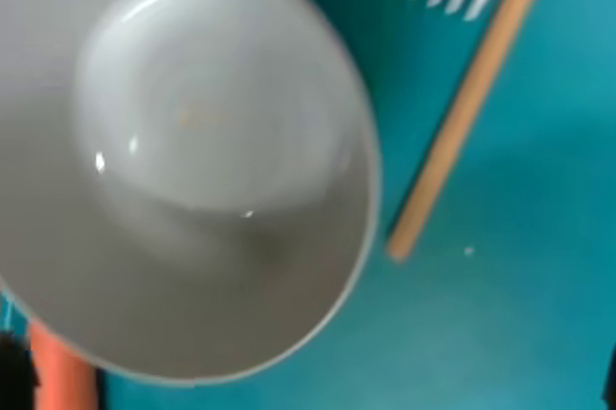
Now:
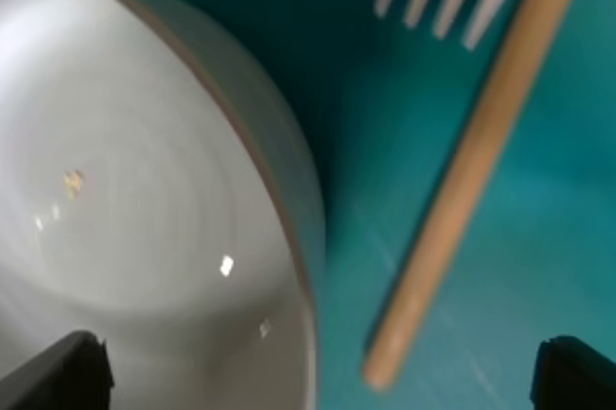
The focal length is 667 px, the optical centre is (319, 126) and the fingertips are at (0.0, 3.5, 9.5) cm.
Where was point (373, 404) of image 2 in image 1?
[394, 271]
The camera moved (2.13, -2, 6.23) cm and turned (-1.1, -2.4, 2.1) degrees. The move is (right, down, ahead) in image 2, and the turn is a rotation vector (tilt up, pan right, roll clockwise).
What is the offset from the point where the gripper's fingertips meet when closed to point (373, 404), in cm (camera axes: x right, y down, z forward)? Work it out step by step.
Same point in image 1: (394, 271)
Lens distortion: small
Corrected for the turn = (394, 271) rotated by (1.1, 2.4, -2.1) degrees = (427, 255)
Parallax in y = 255 - 404 = -149 px
Pixels from centre = 255 - 126 = 129 px
Depth = (focal length * move down - pixels from centre * move ahead) / parallax = (667 * (-2) - 129 * 6.23) / (-149) = (-1334 - 803.67) / (-149) = -2137.67 / (-149) = 14.3 cm
Right of the camera = (x - centre x) * depth / focal length = (373 - 319) * 14.3 / 667 = 1.2 cm
Down from the camera = (y - centre y) * depth / focal length = (404 - 126) * 14.3 / 667 = 6.0 cm
Offset = (right, down, depth) - fingertips = (1.2, 6.0, 14.3) - (0.0, 3.5, 9.5) = (1.2, 2.5, 4.8) cm
Is that point where the fingertips would close? no
